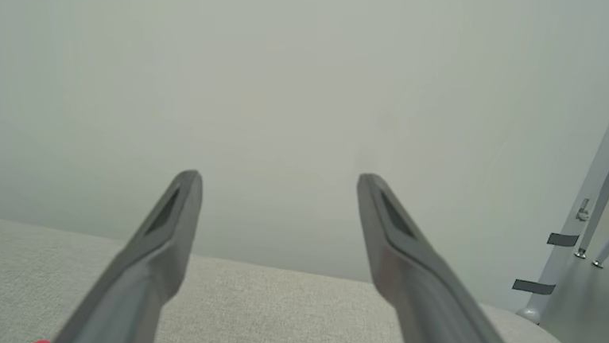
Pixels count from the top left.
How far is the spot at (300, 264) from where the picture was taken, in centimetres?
68.6 centimetres
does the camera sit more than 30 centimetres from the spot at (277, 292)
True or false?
true
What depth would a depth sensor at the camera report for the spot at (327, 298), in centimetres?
44.0 centimetres
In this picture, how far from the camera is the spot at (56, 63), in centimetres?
57.5 centimetres
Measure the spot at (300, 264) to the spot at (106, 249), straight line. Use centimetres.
33.8 centimetres
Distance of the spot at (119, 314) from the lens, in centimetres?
6.6 centimetres
